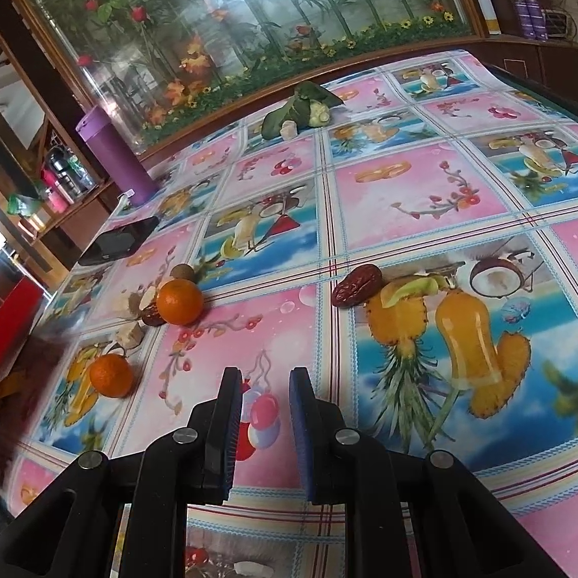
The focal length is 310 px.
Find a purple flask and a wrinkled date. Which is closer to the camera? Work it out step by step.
Purple flask: pixel (96, 128), depth ≈ 45.2 cm
Wrinkled date: pixel (364, 281), depth ≈ 16.4 cm
Compare the depths: 16.4 < 45.2
Closer: wrinkled date
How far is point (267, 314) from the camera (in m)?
0.199
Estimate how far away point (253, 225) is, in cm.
28.6
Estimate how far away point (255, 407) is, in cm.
15.6
